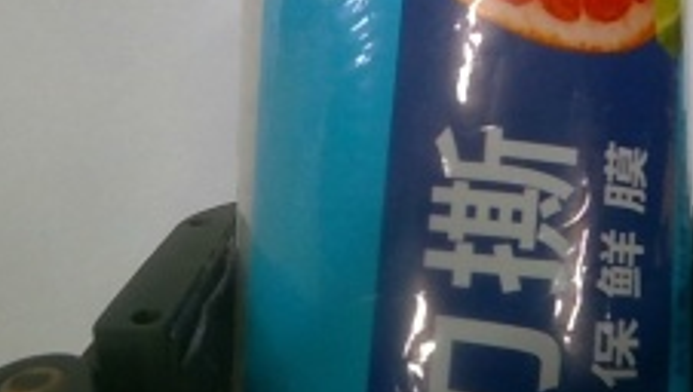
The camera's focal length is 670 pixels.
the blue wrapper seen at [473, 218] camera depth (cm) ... 6.5
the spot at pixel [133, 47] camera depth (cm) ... 22.7
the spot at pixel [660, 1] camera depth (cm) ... 7.0
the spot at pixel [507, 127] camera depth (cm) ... 6.6
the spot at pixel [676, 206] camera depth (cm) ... 7.1
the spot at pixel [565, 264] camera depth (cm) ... 6.5
